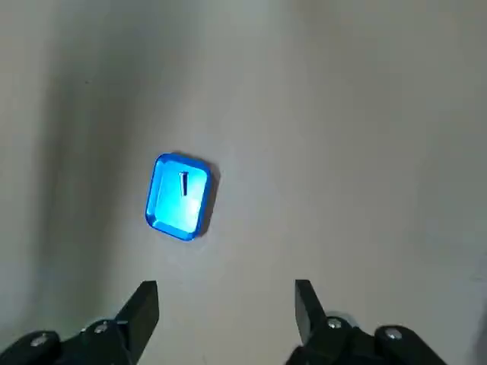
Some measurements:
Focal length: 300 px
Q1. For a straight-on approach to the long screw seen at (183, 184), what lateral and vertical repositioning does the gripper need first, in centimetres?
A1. 7.4 cm to the left; 2.6 cm up

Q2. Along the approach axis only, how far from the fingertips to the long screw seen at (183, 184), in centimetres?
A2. 24.5 cm

